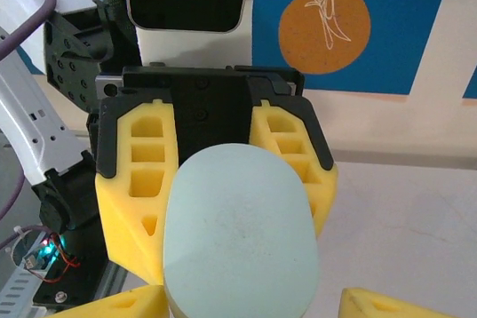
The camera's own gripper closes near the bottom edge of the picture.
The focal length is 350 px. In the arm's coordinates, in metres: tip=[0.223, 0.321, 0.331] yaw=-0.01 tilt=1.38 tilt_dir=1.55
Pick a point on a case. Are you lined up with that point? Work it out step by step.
Case: at (238, 250)
Where the gripper would land, going straight down: (254, 303)
Offset right in the image ≈ -0.006 m
Offset up in the image ≈ 0.003 m
Image right, in the arm's axes = (cos(yaw), sin(yaw)) = (cos(-0.01), sin(-0.01)) = (1.000, -0.010)
Image up, in the arm's axes = (-sin(yaw), cos(yaw)) = (0.010, 1.000)
Move = offset right * image right + offset up * image up = -0.006 * (1.000, -0.010) + 0.003 * (0.010, 1.000) = (-0.006, 0.003) m
Goal = tip + move = (0.223, 0.321) + (-0.006, 0.003) = (0.217, 0.324) m
Length of the move = sqrt((-0.006)^2 + 0.003^2) = 0.007 m
Lined up (within 0.02 m)? 0.007 < 0.02, so yes
